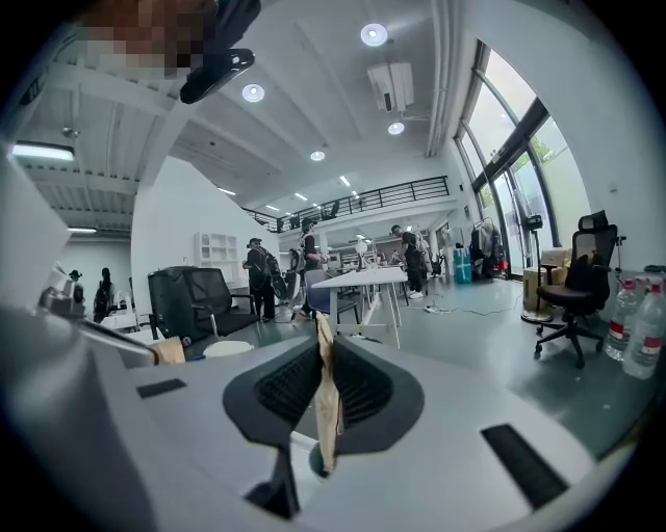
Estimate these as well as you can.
Input: The spot at pixel (437, 156) — depth (feet)?
Output: approx. 15ft
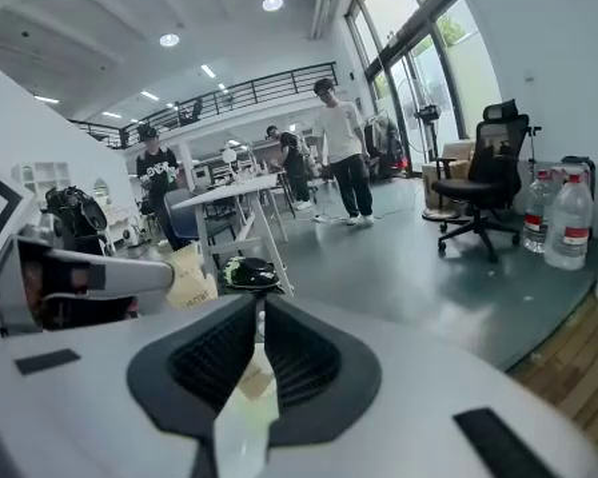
Input: The spot at pixel (339, 80) — depth (feet)?
Output: approx. 16ft
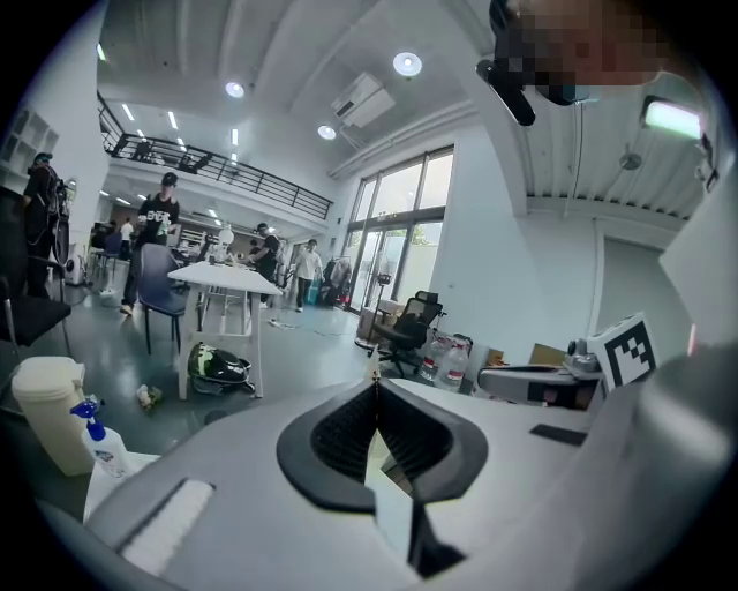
Input: The spot at pixel (460, 272) — depth (feet)?
Output: approx. 8ft
